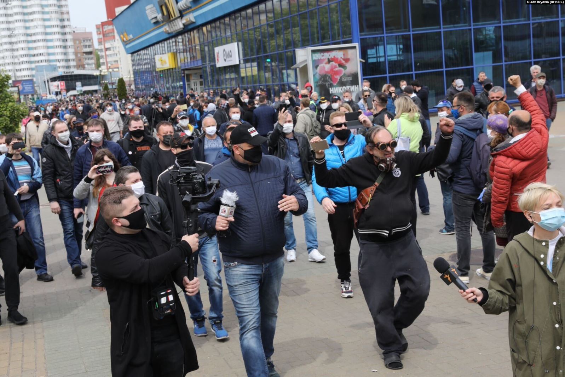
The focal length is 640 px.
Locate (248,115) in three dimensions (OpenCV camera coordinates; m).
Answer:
(-0.97, -2.07, 18.03)

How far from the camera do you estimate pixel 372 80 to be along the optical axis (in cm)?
2441

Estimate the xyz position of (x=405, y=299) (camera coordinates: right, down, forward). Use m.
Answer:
(1.05, 0.95, 5.46)

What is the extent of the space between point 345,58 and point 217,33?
25.3 m

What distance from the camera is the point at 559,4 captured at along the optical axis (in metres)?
25.3

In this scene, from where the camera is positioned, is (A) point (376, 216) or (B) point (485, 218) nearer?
(A) point (376, 216)

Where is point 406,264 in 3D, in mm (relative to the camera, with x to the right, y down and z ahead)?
(1050, 640, 5379)

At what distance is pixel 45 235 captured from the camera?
40.1 feet

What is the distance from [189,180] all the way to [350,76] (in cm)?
1478

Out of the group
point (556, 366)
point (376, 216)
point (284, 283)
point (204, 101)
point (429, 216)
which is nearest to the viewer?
point (556, 366)

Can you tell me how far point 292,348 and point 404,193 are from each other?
6.14 feet

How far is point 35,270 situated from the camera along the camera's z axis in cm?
958

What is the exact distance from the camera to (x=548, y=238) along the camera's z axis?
12.7 feet

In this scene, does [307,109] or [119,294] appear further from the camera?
[307,109]

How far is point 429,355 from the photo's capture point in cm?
557

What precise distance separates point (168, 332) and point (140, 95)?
72.1 metres

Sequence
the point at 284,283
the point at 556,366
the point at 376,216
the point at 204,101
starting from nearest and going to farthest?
the point at 556,366, the point at 376,216, the point at 284,283, the point at 204,101

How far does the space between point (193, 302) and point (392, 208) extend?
2411 mm

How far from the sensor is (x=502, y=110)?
24.2ft

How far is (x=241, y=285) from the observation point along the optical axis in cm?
488

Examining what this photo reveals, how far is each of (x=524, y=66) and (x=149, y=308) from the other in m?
24.7

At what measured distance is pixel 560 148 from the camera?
16203mm
